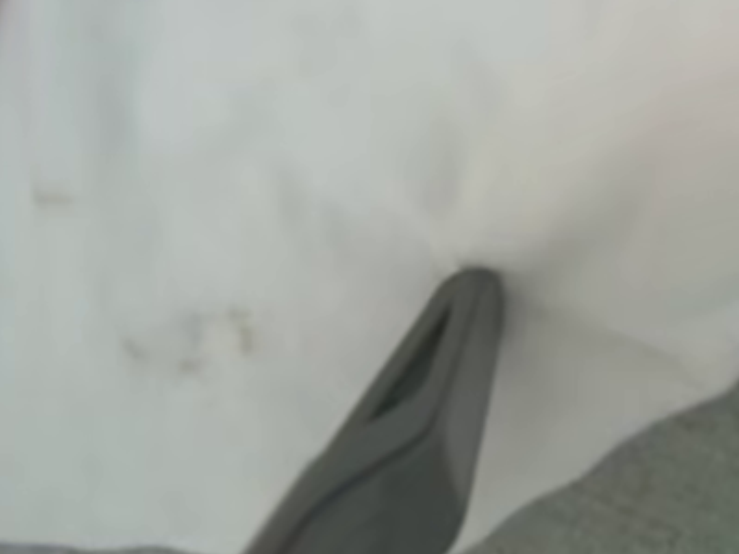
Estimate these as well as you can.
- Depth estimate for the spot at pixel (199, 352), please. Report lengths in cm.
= 11.5
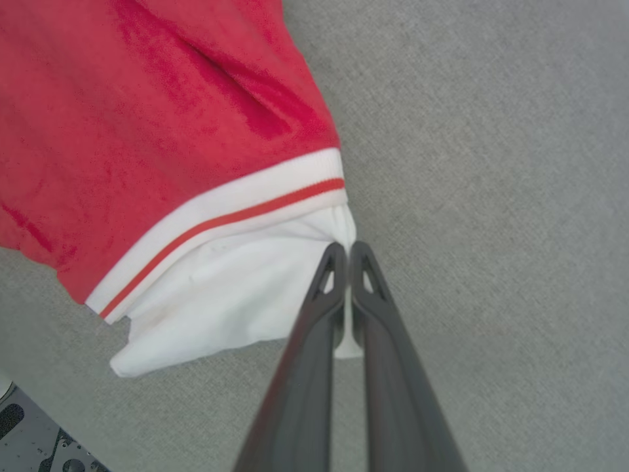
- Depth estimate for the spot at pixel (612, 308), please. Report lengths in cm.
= 20.4
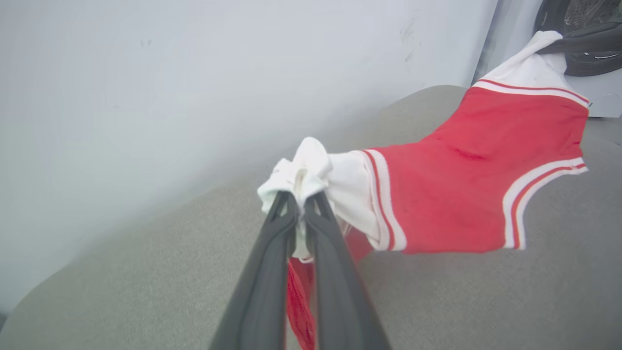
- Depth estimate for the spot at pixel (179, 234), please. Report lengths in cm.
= 40.9
